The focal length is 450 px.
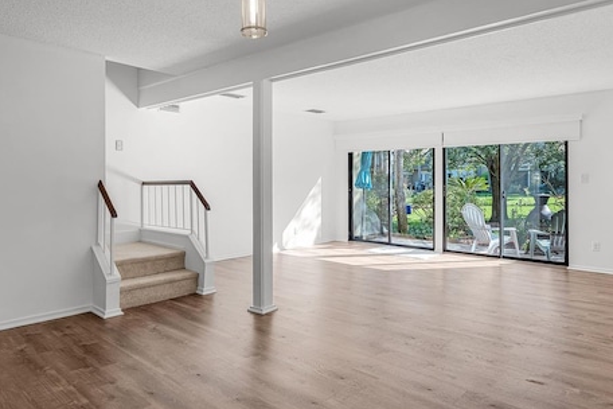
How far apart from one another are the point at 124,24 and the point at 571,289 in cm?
541

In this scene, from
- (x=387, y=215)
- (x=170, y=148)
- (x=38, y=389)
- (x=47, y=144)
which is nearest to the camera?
(x=38, y=389)

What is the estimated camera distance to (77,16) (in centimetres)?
337

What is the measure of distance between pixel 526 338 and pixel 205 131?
519 centimetres

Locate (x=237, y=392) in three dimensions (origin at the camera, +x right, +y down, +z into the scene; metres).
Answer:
(-0.41, 1.12, 2.68)

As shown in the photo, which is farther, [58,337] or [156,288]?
[156,288]

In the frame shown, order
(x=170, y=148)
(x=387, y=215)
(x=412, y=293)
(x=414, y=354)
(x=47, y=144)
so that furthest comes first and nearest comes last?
(x=387, y=215), (x=170, y=148), (x=412, y=293), (x=47, y=144), (x=414, y=354)

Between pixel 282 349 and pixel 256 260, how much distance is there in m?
1.17

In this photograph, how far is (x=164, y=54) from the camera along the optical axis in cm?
442

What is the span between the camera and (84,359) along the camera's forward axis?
125 inches

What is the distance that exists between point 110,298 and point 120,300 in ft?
0.60

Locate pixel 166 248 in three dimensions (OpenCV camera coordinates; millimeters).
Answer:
(-1706, 528, 5414)

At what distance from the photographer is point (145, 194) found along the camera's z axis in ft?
20.3

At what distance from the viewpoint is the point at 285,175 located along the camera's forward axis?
831 cm

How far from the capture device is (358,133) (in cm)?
887

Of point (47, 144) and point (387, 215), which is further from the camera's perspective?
point (387, 215)

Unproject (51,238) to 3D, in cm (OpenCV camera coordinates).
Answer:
(-237, 32, 415)

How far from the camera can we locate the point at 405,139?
26.9 ft

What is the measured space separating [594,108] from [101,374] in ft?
22.0

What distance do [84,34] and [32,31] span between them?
0.40 metres

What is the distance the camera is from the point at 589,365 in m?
3.06

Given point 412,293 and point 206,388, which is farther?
point 412,293

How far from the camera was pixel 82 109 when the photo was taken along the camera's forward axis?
4.32 meters
